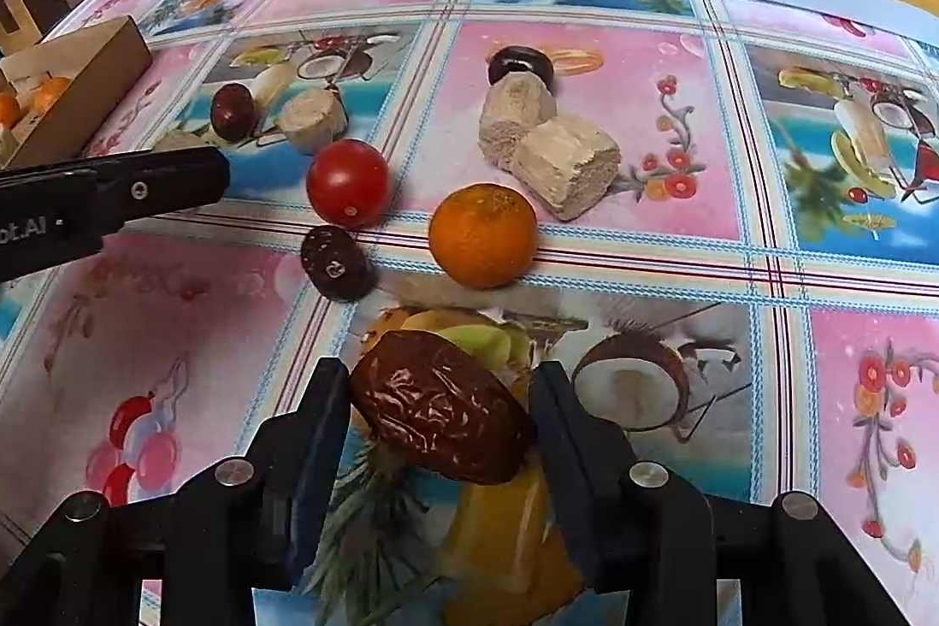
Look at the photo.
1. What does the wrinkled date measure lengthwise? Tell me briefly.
In real life, the wrinkled date is about 4.5 centimeters long.
